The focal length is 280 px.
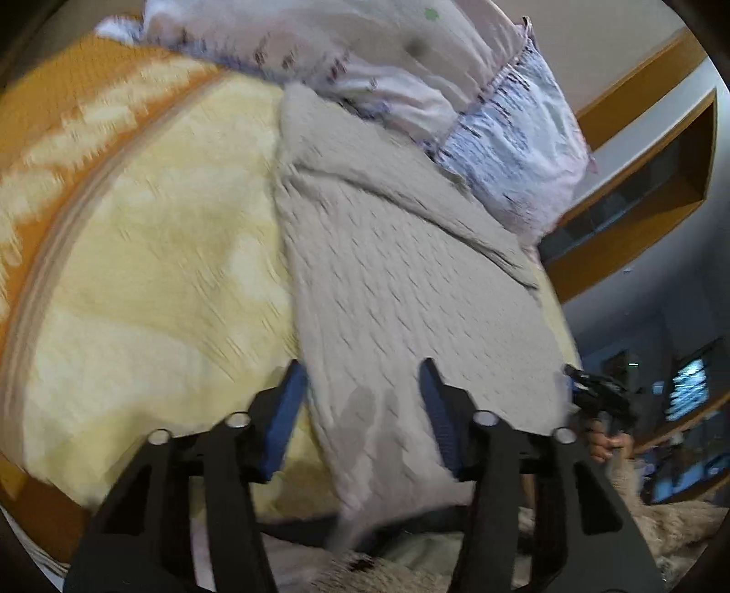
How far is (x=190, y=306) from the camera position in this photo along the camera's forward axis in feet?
0.34

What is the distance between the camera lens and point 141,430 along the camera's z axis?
70 millimetres

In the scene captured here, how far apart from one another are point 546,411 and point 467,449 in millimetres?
321

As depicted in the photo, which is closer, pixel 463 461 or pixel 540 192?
pixel 463 461

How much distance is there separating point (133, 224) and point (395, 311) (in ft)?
0.54

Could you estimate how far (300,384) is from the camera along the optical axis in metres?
0.10

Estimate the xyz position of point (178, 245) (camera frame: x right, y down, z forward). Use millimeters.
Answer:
(-89, -25, 112)

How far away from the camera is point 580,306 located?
1819 mm

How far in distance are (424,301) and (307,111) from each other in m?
0.23

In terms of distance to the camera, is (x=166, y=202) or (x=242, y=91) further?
(x=242, y=91)

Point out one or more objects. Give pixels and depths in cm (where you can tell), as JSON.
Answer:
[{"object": "beige cable-knit sweater", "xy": [402, 283]}, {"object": "wooden shelf", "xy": [639, 192]}, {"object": "yellow bedspread", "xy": [160, 283], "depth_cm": 10.0}, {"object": "shaggy tan fabric", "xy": [675, 529]}]

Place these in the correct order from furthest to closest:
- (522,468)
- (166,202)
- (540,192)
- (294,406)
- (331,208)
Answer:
(540,192) > (331,208) > (166,202) > (294,406) > (522,468)

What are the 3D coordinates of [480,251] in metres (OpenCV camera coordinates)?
(0.164, -0.066, 0.367)

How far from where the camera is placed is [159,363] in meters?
0.09

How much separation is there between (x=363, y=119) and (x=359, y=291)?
296mm

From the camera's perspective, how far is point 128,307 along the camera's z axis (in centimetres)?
8.6

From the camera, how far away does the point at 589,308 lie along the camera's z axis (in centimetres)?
190.7

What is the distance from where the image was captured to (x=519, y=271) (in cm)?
43.7
